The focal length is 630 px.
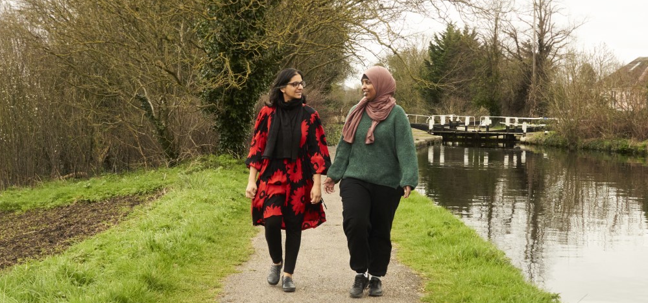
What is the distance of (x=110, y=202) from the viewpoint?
12094 mm

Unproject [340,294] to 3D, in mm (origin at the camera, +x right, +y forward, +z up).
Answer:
(136, 5073, -1159)

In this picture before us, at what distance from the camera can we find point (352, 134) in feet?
16.1

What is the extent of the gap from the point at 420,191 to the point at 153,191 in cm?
656

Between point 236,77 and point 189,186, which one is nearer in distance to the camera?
point 189,186

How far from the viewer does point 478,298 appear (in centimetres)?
489

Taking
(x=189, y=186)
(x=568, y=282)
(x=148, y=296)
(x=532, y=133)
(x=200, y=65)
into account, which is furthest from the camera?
(x=532, y=133)

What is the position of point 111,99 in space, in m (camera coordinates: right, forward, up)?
(-6.08, 18.34, 1.49)

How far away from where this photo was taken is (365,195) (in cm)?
483

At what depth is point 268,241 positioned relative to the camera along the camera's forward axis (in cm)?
523

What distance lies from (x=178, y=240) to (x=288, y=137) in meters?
2.36

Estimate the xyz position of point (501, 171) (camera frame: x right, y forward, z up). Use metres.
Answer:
(6.28, 22.24, -0.73)

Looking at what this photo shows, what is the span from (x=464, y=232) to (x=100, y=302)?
5.42 m

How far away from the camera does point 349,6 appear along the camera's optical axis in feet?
51.6

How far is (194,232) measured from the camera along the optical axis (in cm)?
723

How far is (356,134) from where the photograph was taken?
16.1 feet

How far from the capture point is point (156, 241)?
21.3 ft

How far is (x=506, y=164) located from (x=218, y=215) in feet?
62.9

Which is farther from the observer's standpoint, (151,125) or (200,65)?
(151,125)

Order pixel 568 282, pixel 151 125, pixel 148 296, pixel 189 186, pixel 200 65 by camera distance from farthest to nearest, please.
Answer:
pixel 151 125 → pixel 200 65 → pixel 189 186 → pixel 568 282 → pixel 148 296

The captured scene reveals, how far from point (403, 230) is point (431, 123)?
122ft

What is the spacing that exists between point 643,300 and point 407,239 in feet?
9.34

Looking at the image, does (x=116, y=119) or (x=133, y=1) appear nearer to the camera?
(x=133, y=1)
